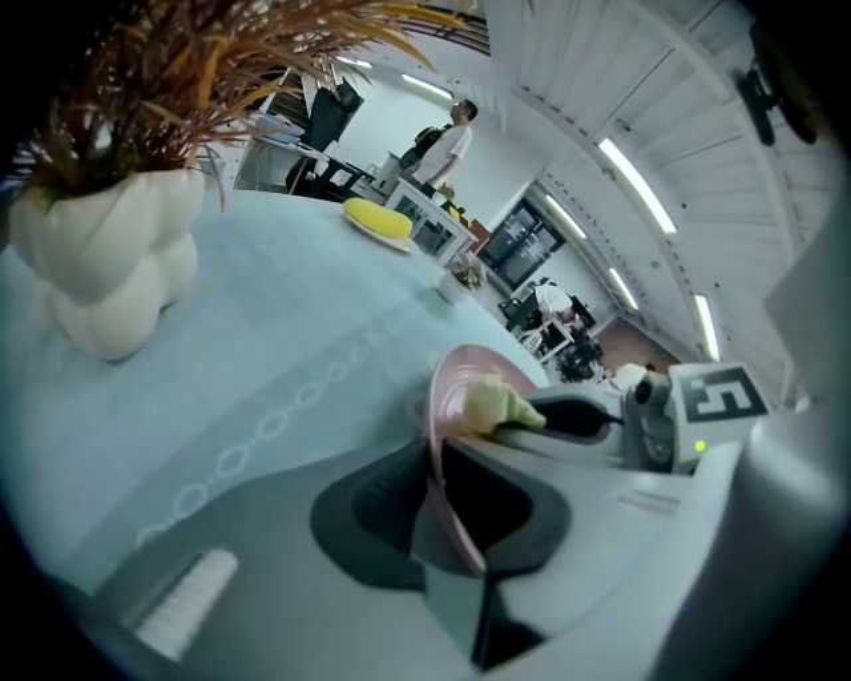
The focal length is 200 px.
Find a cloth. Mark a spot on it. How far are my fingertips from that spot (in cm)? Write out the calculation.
Where the fingertips would meet: at (444, 431), depth ≈ 11.0 cm
Cloth: at (499, 403), depth ≈ 13.3 cm
Forward = object depth − fingertip depth = 13.3 − 11.0 = 2.3 cm
Right of the fingertips ≈ 4.0 cm
Down from the fingertips ≈ -0.8 cm
Distance = √(forward² + right² + down²) = √(2.3² + 4.0² + (-0.8)²) = 4.7 cm
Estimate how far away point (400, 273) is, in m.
0.313
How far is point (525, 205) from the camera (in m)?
4.129
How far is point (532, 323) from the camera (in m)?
3.334
